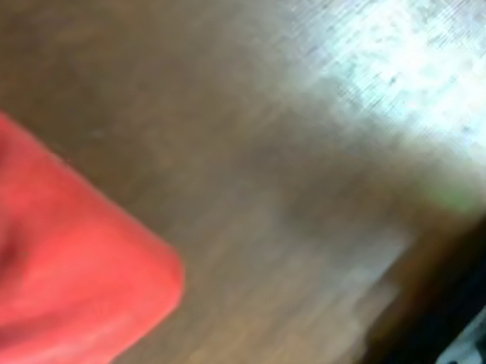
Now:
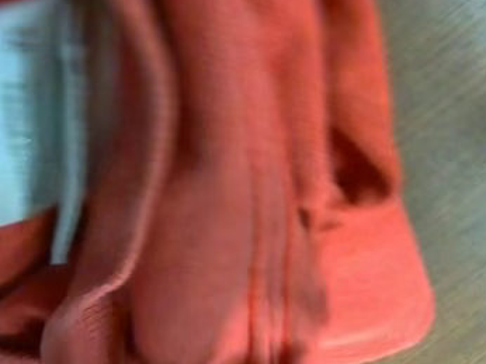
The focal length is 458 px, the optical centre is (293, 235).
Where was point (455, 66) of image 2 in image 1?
[228, 116]
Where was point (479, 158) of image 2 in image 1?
[257, 185]
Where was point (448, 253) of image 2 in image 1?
[243, 264]
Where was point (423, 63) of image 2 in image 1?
[202, 113]
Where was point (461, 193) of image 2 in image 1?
[246, 214]
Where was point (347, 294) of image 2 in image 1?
[159, 306]
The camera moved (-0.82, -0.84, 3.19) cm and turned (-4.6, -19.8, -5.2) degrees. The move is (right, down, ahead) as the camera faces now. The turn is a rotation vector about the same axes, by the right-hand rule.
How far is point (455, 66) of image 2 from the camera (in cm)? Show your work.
In image 1: (228, 116)
Lens distortion: small
With the camera's turn undone = (228, 116) rotated by (4.6, 19.8, 5.2) degrees = (402, 75)
Shift in x = 402 - 455 = -53 px
Pixels from centre = 402 - 293 = 109 px
Depth = (focal length × move right - pixels from centre × move ahead) / shift = (458 × (-0.82) - 109 × 3.19) / (-53) = (-375.56 - 347.71) / (-53) = -723.27 / (-53) = 13.6 cm
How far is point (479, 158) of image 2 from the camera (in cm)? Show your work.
In image 1: (257, 185)
Lens distortion: small
With the camera's turn undone = (257, 185) rotated by (4.6, 19.8, 5.2) degrees = (426, 149)
Shift in x = 426 - 479 = -53 px
Pixels from centre = 426 - 293 = 133 px
Depth = (focal length × move right - pixels from centre × move ahead) / shift = (458 × (-0.82) - 133 × 3.19) / (-53) = (-375.56 - 424.27) / (-53) = -799.83 / (-53) = 15.1 cm
